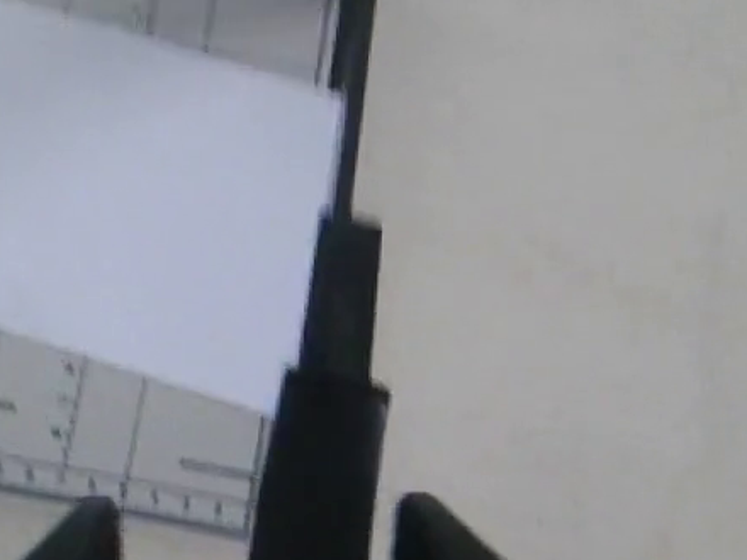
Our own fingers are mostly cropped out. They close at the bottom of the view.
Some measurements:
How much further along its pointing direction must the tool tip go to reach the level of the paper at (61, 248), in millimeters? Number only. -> 174
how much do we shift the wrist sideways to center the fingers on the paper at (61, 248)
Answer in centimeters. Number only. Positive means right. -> -6.4
